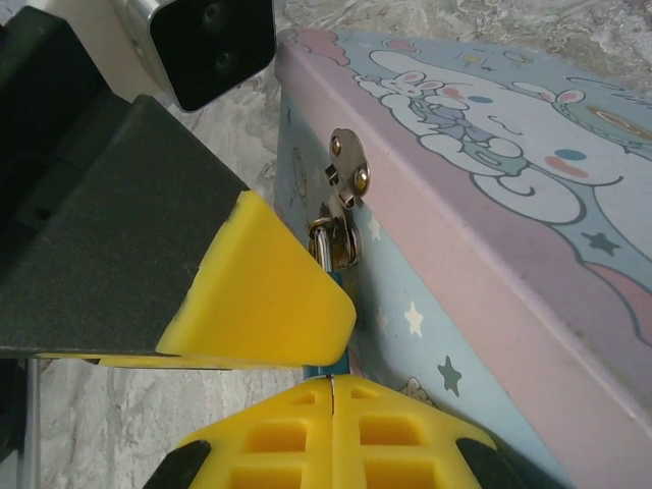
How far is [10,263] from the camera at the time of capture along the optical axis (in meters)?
0.07

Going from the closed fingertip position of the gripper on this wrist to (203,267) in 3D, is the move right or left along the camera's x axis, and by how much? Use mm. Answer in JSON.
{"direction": "left", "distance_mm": 24}

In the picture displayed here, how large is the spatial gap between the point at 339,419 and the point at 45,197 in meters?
0.07

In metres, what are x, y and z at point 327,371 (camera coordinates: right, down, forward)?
(0.000, 0.029, 0.091)

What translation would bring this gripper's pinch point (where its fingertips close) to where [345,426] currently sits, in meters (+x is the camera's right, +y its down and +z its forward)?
(0.002, -0.004, -0.025)

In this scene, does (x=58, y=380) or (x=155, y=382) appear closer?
(x=155, y=382)

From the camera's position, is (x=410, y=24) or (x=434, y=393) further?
(x=410, y=24)

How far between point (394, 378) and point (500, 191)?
0.05 metres

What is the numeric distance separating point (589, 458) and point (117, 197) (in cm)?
8.4

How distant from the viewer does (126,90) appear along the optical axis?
0.447ft

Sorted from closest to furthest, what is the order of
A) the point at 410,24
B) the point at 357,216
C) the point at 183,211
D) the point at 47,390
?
the point at 183,211 → the point at 357,216 → the point at 47,390 → the point at 410,24

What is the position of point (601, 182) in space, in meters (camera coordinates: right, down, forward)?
(0.058, -0.013, 0.084)

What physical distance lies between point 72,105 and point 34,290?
0.04 metres

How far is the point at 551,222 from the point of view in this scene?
0.07m

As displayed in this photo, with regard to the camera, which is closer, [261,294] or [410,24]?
[261,294]

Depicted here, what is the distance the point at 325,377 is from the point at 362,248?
0.111 ft

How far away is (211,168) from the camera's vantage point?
8.1 centimetres

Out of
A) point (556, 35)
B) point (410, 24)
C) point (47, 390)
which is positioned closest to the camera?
point (556, 35)

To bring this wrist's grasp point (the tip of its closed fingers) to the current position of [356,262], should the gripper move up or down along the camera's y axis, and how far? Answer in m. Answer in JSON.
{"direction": "up", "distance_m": 0.031}

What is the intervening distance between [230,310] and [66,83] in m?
0.06

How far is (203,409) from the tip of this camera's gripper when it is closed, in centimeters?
18.1

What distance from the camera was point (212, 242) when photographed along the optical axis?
7.6cm

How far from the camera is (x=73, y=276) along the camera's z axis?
7.1cm

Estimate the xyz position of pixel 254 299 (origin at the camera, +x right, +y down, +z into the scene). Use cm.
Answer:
(-1.4, 1.1, 7.7)

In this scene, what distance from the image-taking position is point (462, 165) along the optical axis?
8.0 centimetres

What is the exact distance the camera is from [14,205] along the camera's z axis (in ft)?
0.26

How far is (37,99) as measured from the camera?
3.21 inches
